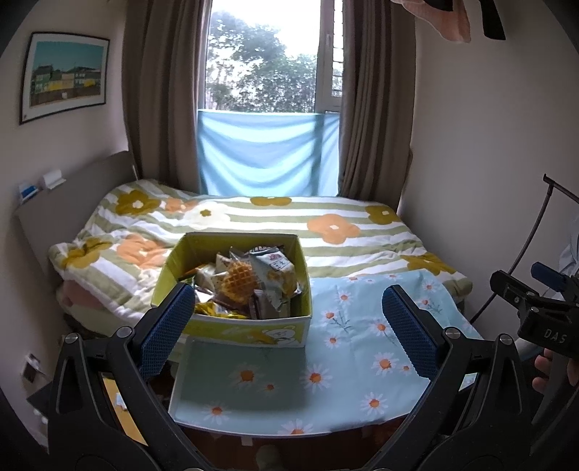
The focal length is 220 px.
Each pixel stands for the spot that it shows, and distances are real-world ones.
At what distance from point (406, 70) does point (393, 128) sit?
0.434 m

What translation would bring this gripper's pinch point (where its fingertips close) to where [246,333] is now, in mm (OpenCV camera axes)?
(-79, 173, 244)

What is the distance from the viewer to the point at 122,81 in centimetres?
91.5

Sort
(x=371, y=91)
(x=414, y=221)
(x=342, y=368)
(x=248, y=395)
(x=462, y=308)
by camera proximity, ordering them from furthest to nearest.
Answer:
(x=414, y=221) → (x=371, y=91) → (x=462, y=308) → (x=342, y=368) → (x=248, y=395)

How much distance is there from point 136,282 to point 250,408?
705 mm

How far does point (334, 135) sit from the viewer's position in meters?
1.557

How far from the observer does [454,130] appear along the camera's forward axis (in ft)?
2.791

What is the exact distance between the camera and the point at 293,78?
1294mm

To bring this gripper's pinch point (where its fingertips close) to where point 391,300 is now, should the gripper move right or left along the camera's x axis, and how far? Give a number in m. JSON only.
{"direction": "right", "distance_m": 0.054}

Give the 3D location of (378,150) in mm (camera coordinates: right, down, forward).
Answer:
(640, -510, 1435)

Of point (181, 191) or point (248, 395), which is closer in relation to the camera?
point (248, 395)

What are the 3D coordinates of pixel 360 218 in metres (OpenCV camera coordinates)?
(0.452, -0.026, 1.342)

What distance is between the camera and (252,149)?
5.178 ft

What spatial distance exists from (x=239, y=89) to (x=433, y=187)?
141.6 centimetres

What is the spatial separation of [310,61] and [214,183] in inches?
45.79

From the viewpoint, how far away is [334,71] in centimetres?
121.7

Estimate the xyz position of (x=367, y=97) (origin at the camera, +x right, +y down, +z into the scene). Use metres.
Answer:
(0.474, -0.751, 1.126)

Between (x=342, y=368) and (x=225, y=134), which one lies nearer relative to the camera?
(x=342, y=368)

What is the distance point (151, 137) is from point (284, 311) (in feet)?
4.880

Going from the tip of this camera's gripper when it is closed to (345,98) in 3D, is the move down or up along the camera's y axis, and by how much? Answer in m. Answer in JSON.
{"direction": "up", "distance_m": 0.793}

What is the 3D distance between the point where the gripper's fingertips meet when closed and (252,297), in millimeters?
334

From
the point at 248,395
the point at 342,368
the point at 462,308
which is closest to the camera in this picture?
the point at 248,395

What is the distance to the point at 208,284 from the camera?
1.584ft

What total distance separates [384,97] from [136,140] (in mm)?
1687

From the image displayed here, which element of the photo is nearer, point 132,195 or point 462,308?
point 462,308

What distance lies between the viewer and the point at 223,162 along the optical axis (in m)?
1.597

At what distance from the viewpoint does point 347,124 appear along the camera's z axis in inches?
51.34
